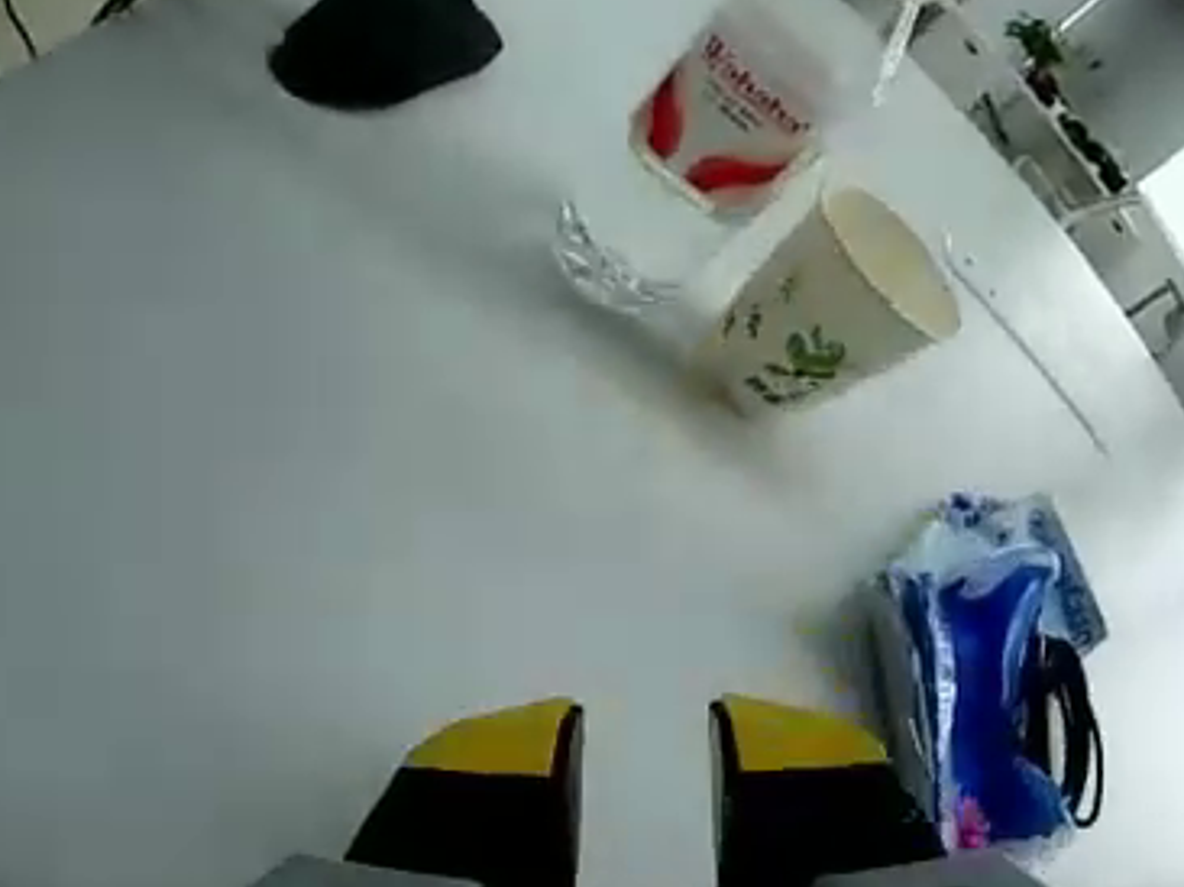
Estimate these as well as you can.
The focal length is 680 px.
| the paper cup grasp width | 2.2 inches. |
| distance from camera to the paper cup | 8.0 inches. |
